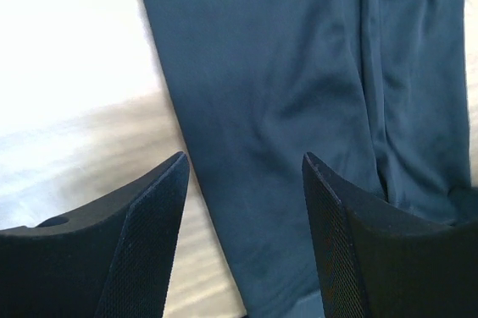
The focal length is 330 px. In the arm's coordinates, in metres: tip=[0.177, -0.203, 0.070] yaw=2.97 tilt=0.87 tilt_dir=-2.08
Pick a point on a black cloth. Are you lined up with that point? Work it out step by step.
Black cloth: pixel (308, 32)
Spot straight below the gripper: (213, 144)
Error right in the image ≈ 0.062 m
Error up in the image ≈ 0.070 m
Image right, in the arm's axes = (cos(yaw), sin(yaw)) = (cos(2.97), sin(2.97)) = (-0.985, 0.171)
Image up, in the arm's axes = (-sin(yaw), cos(yaw)) = (-0.171, -0.985)
Move = error right × image right + error up × image up = 0.062 × (-0.985, 0.171) + 0.070 × (-0.171, -0.985) = (-0.073, -0.058) m
Target = tip + move = (0.177, -0.203) + (-0.073, -0.058) = (0.104, -0.261) m
Length of the move = √((-0.073)² + (-0.058)²) = 0.093 m
Lined up (within 0.02 m)? 0.093 ≥ 0.02, so no
